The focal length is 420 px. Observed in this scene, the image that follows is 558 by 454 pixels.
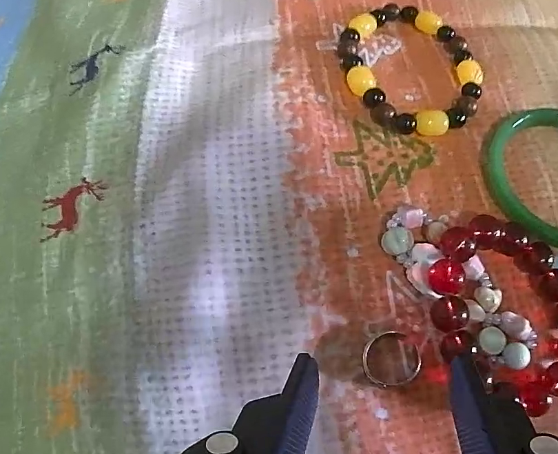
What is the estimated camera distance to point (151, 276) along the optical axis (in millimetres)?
159

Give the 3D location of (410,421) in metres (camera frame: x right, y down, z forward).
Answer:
(0.043, 0.067, 0.129)

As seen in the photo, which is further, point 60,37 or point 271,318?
point 60,37

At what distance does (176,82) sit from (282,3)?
0.245 ft

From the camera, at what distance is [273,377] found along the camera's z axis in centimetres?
14.0

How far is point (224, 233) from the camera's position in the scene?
16.2 cm

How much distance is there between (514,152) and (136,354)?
7.00 inches

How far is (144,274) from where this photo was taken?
0.525 ft

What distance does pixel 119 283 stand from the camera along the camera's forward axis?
0.160 meters

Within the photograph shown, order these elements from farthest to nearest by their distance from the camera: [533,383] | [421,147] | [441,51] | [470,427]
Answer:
1. [441,51]
2. [421,147]
3. [533,383]
4. [470,427]

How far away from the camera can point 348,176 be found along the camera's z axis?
16.7cm

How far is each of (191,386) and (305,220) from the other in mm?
74

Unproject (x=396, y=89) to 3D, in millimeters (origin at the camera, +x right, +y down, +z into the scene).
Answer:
(52, -64, 184)

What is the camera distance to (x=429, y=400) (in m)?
0.131

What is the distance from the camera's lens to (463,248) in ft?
0.465

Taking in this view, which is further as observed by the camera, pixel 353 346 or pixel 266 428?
pixel 353 346

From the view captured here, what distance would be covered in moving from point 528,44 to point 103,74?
0.229 m

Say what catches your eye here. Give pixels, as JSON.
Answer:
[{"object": "pale stone bracelet", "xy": [444, 283]}, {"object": "red bead bracelet", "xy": [520, 305]}, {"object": "small metal ring", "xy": [390, 357]}, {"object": "yellow-and-dark bead bracelet", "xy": [409, 73]}]
